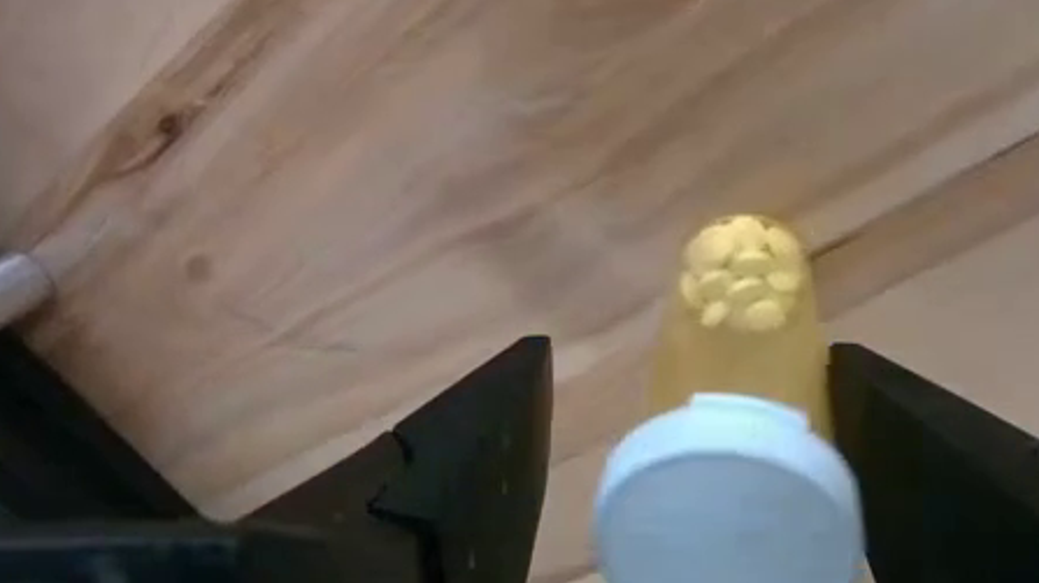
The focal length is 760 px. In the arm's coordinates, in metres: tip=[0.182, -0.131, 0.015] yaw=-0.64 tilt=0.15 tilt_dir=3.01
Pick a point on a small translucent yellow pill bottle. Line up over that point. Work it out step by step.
Small translucent yellow pill bottle: at (735, 349)
Where the gripper would land: (700, 381)
Offset right in the image ≈ 0.005 m
Offset up in the image ≈ 0.014 m
Image right, in the arm's axes = (cos(yaw), sin(yaw)) = (cos(-0.64), sin(-0.64)) = (0.802, -0.597)
Image up, in the arm's axes = (-sin(yaw), cos(yaw)) = (0.597, 0.802)
Move = offset right × image right + offset up × image up = 0.005 × (0.802, -0.597) + 0.014 × (0.597, 0.802) = (0.012, 0.008) m
New position = tip + move = (0.182, -0.131) + (0.012, 0.008) = (0.194, -0.123) m
Length of the move = √(0.012² + 0.008²) = 0.014 m
Already lined up (within 0.02 m)? 0.014 < 0.02, so yes
